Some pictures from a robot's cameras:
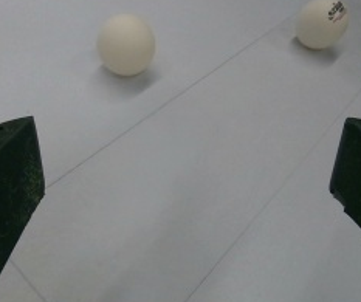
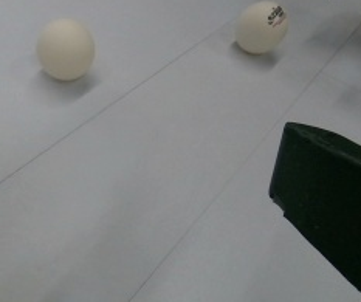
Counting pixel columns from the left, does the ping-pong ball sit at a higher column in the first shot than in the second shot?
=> yes
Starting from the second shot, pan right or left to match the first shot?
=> left
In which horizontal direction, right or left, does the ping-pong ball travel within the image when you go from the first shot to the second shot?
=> left
